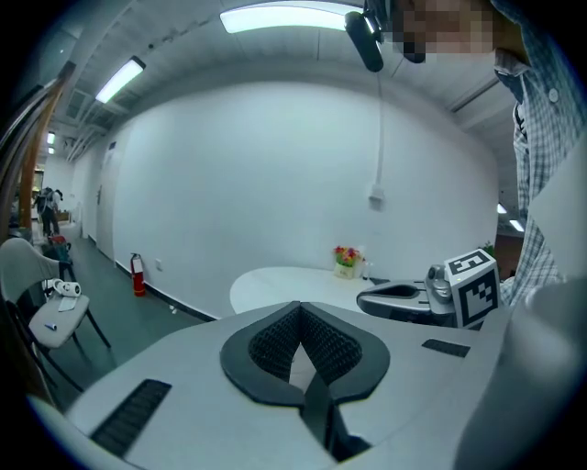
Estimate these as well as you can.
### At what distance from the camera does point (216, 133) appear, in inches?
32.3 in

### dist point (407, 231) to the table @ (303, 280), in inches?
31.8 in

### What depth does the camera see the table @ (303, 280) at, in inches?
27.0 in

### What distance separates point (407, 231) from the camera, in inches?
32.7 in

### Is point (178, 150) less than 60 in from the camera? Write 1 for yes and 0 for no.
1

